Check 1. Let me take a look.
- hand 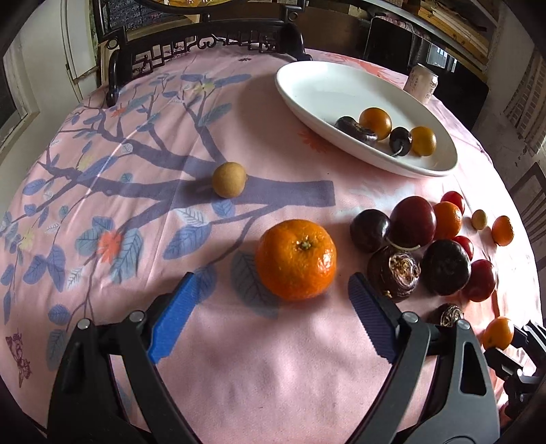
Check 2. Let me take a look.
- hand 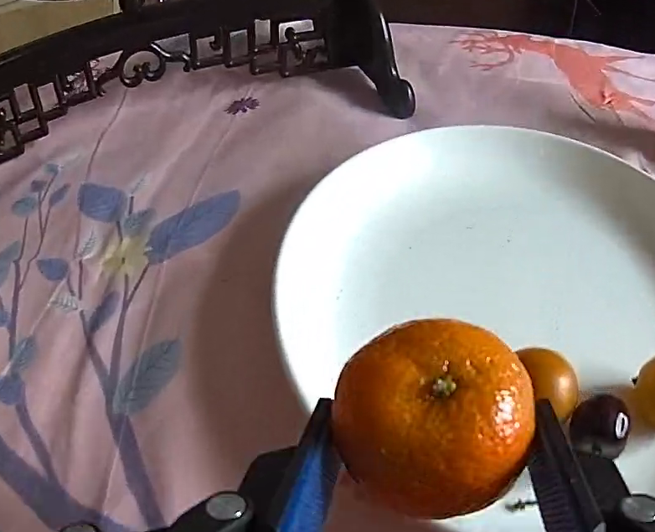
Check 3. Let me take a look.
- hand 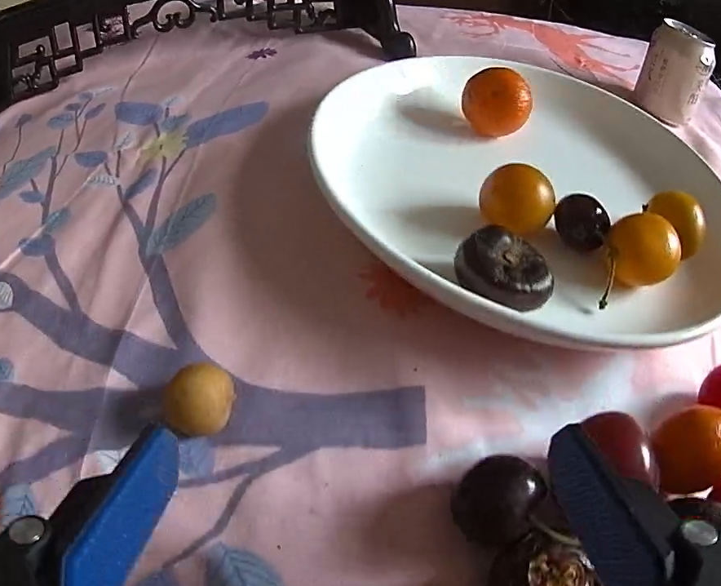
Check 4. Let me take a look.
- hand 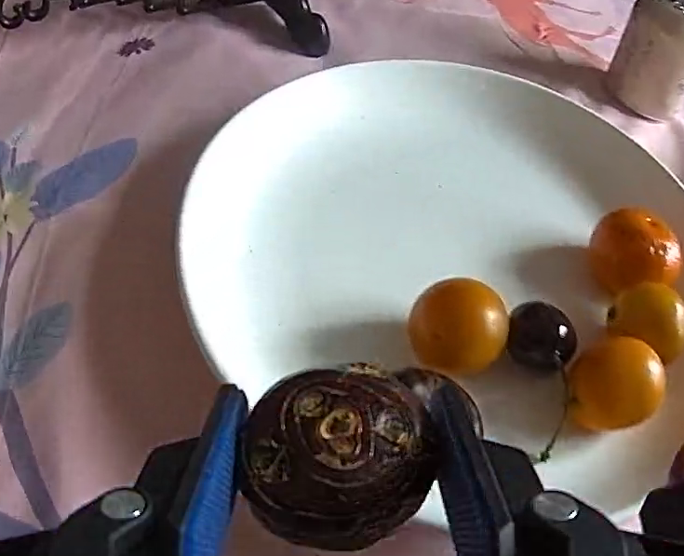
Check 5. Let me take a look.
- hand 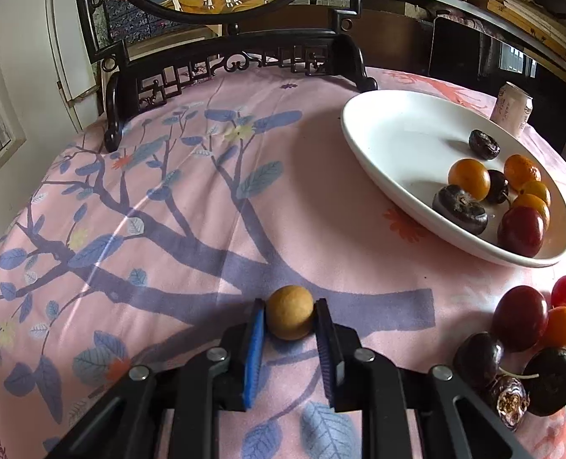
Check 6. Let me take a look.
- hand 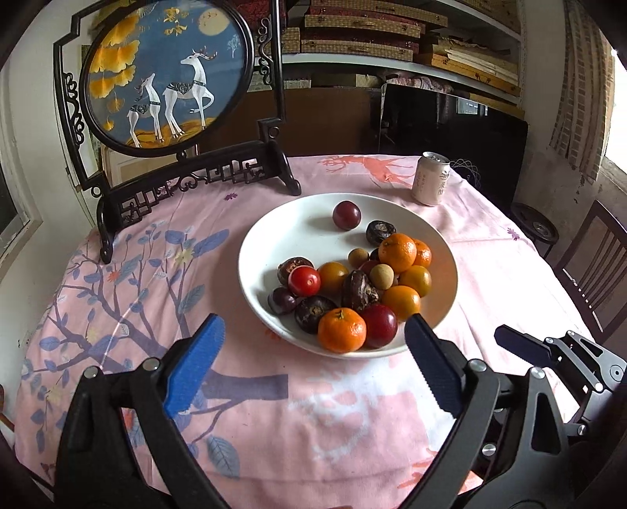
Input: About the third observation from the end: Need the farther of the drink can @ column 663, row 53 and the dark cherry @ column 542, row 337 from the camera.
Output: drink can
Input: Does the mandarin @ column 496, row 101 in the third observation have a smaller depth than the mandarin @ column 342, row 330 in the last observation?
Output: Nope.
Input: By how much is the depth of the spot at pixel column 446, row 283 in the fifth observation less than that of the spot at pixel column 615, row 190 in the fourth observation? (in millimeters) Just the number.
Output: 153
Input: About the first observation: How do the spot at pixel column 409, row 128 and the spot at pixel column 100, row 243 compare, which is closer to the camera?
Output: spot at pixel column 100, row 243
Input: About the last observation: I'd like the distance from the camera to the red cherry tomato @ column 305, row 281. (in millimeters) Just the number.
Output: 225
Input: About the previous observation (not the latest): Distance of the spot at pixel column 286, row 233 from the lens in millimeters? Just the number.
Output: 163
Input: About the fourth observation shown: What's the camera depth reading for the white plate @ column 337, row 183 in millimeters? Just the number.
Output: 276
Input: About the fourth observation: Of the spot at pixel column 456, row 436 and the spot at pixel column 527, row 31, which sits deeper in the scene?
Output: spot at pixel column 527, row 31
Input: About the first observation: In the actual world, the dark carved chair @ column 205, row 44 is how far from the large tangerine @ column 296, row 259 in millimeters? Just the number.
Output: 422
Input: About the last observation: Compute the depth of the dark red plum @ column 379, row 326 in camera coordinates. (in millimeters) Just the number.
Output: 189
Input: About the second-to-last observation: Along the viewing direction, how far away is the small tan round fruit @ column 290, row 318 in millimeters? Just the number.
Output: 109
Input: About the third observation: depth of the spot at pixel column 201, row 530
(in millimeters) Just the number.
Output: 145
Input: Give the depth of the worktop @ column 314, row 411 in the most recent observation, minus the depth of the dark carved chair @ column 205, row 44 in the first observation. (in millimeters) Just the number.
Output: -117
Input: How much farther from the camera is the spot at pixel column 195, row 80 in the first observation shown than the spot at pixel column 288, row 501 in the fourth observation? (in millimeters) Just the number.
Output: 150
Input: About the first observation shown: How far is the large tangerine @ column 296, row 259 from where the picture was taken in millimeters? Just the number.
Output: 100
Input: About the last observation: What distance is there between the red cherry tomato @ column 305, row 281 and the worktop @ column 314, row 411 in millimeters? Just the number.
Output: 120
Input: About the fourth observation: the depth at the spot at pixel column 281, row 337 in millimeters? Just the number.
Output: 218
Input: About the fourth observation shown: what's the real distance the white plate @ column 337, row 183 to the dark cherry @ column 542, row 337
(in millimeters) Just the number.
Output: 125
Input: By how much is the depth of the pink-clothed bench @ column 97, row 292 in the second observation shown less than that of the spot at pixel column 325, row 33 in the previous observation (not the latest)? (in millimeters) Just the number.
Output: 47
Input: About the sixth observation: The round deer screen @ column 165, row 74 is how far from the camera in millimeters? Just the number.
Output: 252
